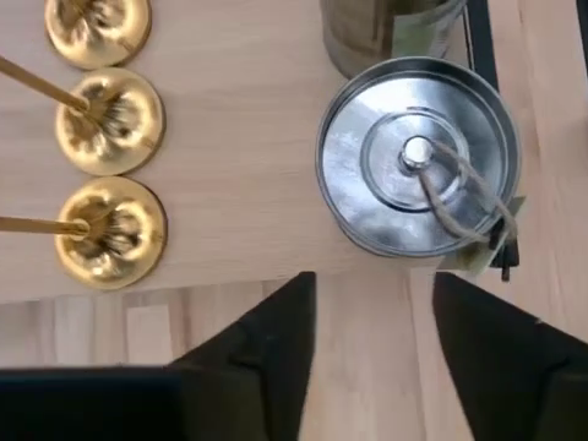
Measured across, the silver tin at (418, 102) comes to 7.6 cm.
